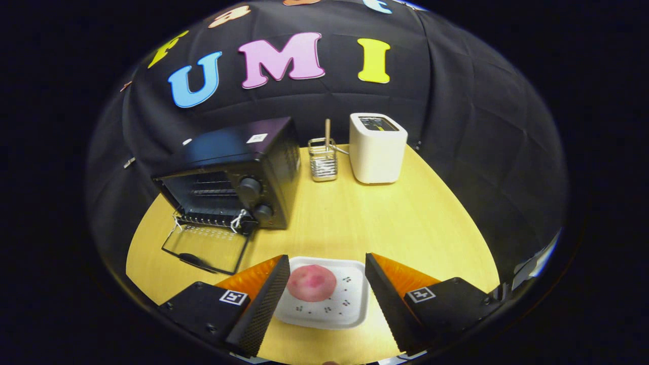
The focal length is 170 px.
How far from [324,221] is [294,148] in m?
0.229

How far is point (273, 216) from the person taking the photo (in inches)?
11.98

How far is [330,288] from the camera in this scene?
0.236m

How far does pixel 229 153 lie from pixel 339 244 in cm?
27.9

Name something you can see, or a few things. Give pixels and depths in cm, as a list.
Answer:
- round yellow wooden table (355, 223): 35.3 cm

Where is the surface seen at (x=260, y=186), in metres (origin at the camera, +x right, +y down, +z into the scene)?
(-0.107, -0.004, 0.248)

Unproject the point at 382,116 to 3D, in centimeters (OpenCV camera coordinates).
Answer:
(16.3, -25.5, 44.4)

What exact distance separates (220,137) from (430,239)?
0.541m

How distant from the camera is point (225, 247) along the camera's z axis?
1.006 ft

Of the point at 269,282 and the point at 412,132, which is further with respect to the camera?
the point at 412,132

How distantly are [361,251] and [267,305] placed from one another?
0.250m

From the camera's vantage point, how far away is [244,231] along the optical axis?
0.971 ft

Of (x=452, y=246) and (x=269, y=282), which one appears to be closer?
(x=269, y=282)

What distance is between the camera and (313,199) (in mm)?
421

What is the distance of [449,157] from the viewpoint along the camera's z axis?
716mm

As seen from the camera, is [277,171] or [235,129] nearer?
[277,171]

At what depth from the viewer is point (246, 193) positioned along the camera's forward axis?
245 millimetres

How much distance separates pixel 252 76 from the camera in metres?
0.497
